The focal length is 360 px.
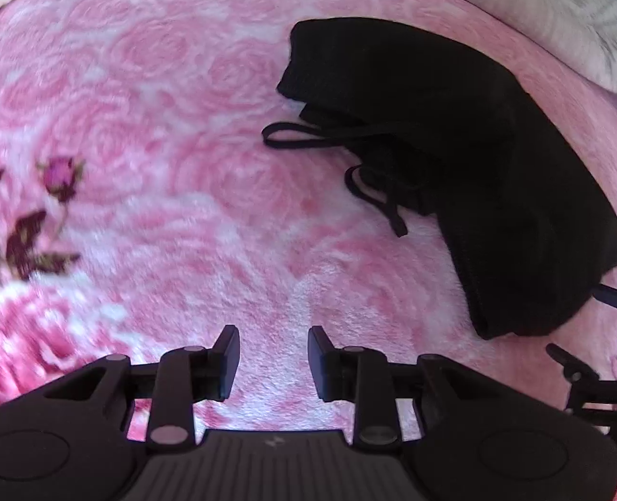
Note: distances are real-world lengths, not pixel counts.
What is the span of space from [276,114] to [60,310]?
0.781 feet

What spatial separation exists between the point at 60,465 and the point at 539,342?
352mm

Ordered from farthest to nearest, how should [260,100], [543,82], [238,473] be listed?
[543,82] > [260,100] > [238,473]

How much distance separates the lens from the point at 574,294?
0.953ft

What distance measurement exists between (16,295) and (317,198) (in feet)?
0.770

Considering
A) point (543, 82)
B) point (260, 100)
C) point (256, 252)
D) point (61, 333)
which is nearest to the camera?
point (61, 333)

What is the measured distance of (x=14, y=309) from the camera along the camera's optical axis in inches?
6.93

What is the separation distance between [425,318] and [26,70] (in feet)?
1.490

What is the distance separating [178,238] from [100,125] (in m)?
0.131

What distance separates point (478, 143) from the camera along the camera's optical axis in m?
0.261

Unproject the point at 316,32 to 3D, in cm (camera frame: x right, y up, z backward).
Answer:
(1.2, 20.7, -29.5)

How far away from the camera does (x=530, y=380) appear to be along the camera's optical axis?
0.258 metres

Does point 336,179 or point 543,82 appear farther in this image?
point 543,82

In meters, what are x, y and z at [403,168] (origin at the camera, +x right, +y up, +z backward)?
(0.078, 0.066, -0.279)

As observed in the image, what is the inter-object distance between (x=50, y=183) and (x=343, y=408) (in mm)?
268

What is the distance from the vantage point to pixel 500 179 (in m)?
0.266

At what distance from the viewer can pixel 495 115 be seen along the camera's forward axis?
0.256 metres

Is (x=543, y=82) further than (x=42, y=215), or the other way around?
(x=543, y=82)

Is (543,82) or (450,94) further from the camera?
(543,82)

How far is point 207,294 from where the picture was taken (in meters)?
0.223

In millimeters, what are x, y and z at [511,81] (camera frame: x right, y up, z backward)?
(219, 175, -304)

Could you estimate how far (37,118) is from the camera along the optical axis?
0.237 metres

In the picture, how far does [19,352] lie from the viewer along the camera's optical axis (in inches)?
6.62
